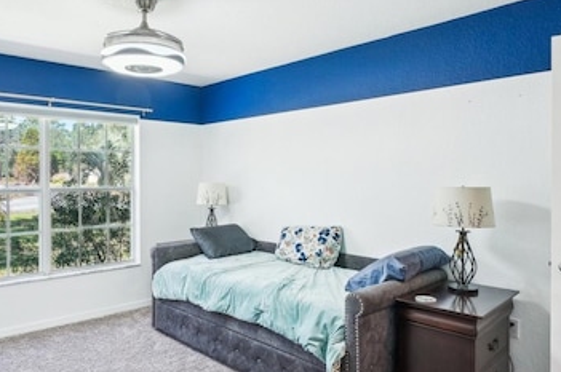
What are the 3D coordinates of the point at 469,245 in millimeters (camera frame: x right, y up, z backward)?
(1207, -380, -3124)

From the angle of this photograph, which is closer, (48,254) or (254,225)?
(48,254)

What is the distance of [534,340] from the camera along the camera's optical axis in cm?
296

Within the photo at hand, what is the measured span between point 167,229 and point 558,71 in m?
3.72

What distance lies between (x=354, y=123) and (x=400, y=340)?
1.79 metres

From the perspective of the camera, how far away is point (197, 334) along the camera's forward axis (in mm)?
3492

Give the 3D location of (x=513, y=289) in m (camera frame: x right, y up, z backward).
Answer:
(1.42, -0.64, -3.01)

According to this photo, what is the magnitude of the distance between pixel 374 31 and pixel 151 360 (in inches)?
118

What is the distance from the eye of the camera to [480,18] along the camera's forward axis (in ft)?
10.4

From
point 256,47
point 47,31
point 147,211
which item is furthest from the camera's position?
point 147,211

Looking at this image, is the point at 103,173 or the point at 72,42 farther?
the point at 103,173

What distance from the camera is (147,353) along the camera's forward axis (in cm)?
340

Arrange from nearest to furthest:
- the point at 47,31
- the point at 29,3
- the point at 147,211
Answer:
the point at 29,3, the point at 47,31, the point at 147,211

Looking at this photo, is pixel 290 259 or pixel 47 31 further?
pixel 290 259

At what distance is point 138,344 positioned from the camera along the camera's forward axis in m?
3.58

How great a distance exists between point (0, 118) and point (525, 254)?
4.16 meters

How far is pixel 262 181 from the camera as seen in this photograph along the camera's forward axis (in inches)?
180

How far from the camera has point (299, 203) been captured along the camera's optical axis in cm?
425

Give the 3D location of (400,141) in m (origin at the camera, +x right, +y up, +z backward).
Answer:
(0.89, 0.35, -3.55)

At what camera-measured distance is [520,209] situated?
3005mm

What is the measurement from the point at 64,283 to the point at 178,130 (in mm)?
2008

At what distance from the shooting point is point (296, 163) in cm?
426

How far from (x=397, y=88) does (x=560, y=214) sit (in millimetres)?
1523
